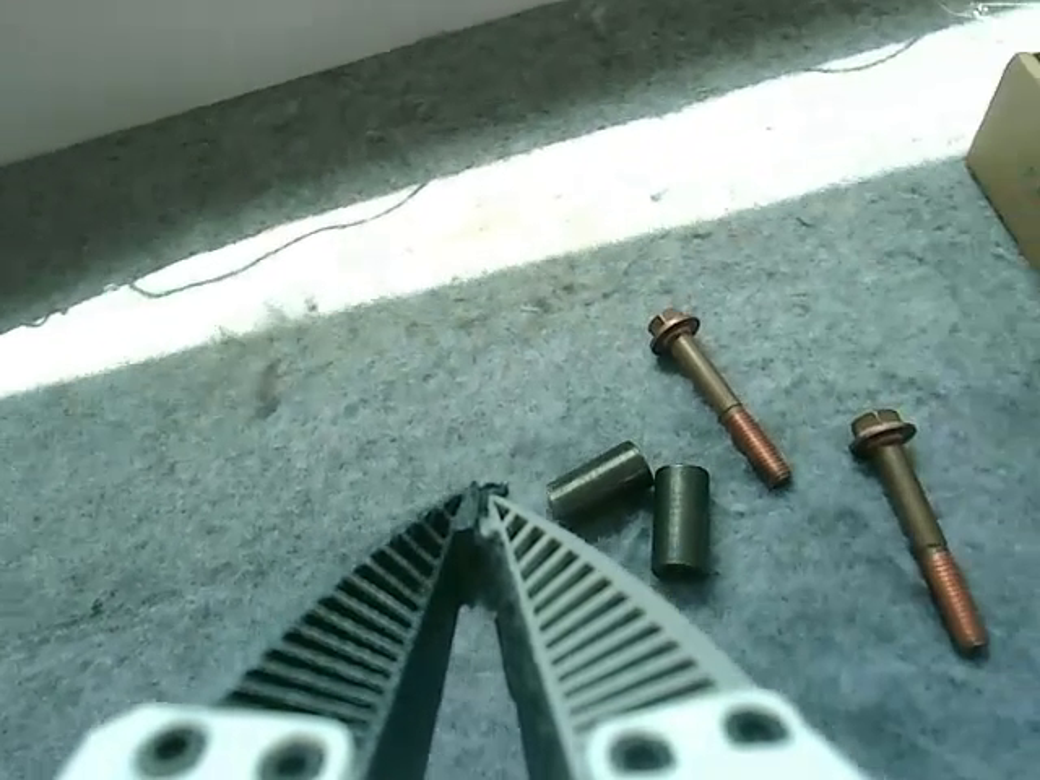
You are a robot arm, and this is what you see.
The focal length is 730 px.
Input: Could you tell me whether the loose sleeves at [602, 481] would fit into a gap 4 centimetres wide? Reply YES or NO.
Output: YES
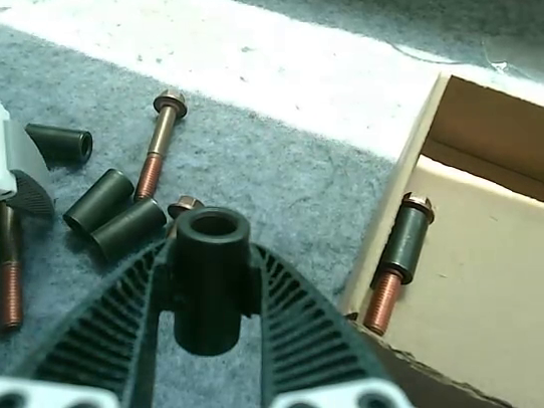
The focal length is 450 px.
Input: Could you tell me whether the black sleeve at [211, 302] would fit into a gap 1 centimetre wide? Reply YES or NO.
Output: NO
